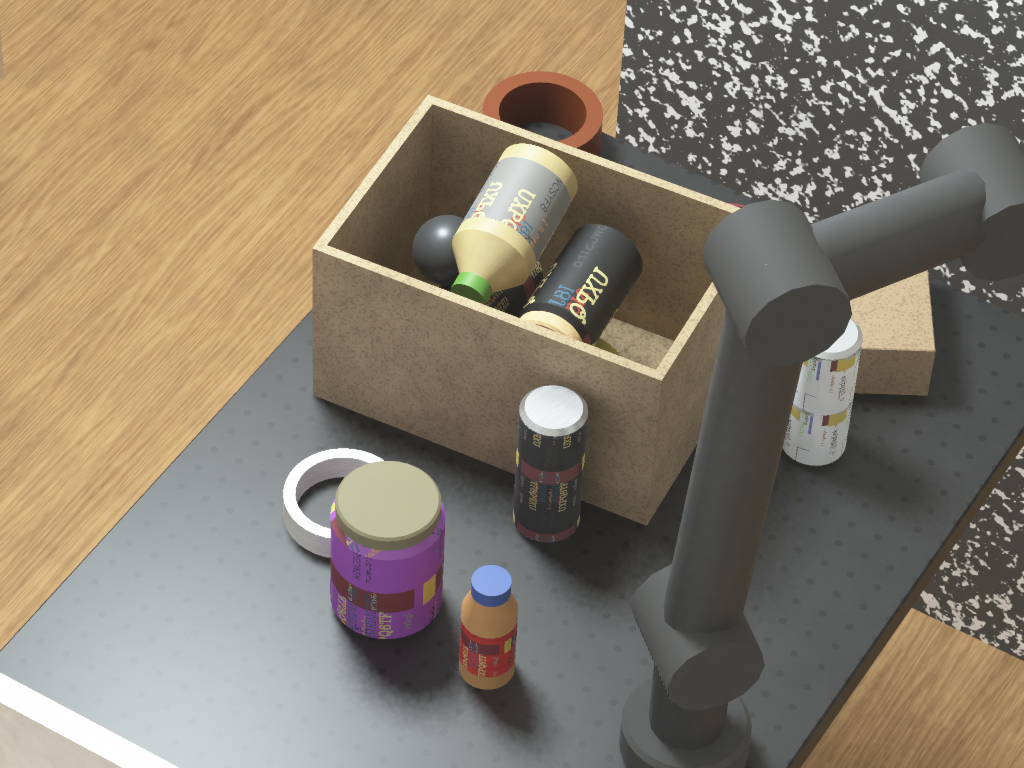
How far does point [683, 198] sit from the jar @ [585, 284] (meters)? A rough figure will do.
0.1 m
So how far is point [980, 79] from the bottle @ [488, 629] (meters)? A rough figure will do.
0.8 m
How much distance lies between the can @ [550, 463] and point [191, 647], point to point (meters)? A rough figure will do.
0.3 m
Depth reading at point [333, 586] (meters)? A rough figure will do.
2.8 m
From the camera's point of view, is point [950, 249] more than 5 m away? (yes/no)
no
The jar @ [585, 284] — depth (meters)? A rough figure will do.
2.8 m
